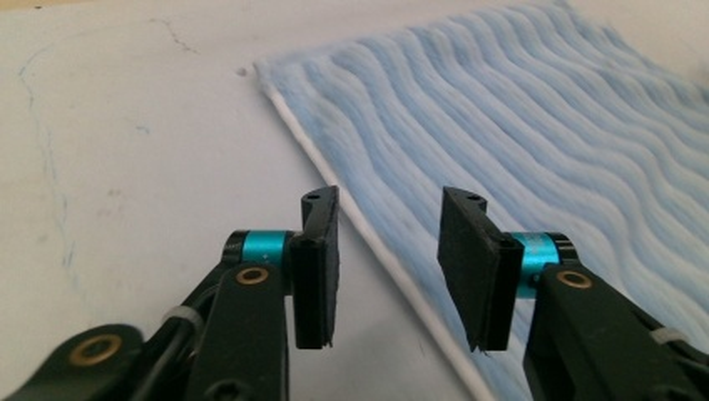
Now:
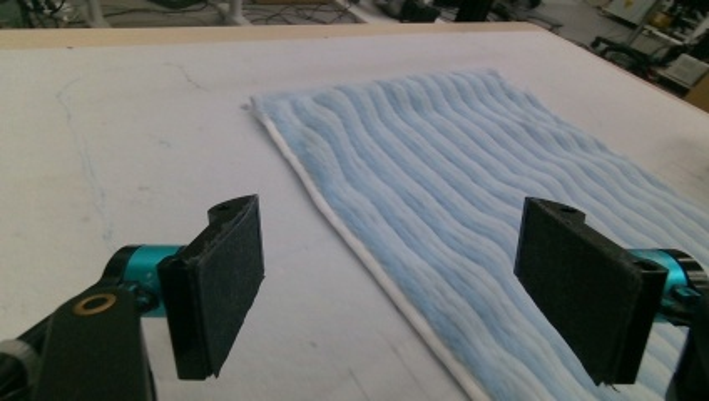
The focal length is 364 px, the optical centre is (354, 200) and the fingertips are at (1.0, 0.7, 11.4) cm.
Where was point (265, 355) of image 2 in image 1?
out of view
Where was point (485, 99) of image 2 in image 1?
[551, 41]
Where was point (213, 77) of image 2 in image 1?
[207, 36]
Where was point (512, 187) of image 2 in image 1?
[588, 165]
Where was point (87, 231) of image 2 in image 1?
[44, 254]
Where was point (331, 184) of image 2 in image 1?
[356, 176]
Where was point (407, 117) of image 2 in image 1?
[450, 75]
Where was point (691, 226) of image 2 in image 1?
out of view
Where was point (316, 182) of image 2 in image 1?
[338, 174]
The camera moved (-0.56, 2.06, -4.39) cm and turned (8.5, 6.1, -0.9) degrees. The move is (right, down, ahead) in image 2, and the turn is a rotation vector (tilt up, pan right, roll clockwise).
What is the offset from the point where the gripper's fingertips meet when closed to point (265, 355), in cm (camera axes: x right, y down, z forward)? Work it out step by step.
Same point in image 1: out of view, so can't triangulate
Estimated depth ~ 12.9 cm
Right of the camera = (x - centre x) * depth / focal length = (265 - 354) * 12.9 / 364 = -3.2 cm
Down from the camera = (y - centre y) * depth / focal length = (355 - 200) * 12.9 / 364 = 5.5 cm
Offset = (right, down, depth) - fingertips = (-3.2, 5.5, 12.9) - (1.0, 0.7, 11.4) = (-4.2, 4.8, 1.5) cm
Would closing now pinch that exact spot? no
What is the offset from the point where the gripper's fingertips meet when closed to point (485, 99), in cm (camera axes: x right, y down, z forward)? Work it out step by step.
Same point in image 1: (551, 41)
Lens distortion: small, but the parallax is too slight for a reliable depth
Estimated depth ~ 32.4 cm
Right of the camera = (x - centre x) * depth / focal length = (485 - 354) * 32.4 / 364 = 11.7 cm
Down from the camera = (y - centre y) * depth / focal length = (99 - 200) * 32.4 / 364 = -9.0 cm
Offset = (right, down, depth) - fingertips = (11.7, -9.0, 32.4) - (1.0, 0.7, 11.4) = (10.7, -9.7, 21.0) cm
Would closing now pinch that exact spot? no
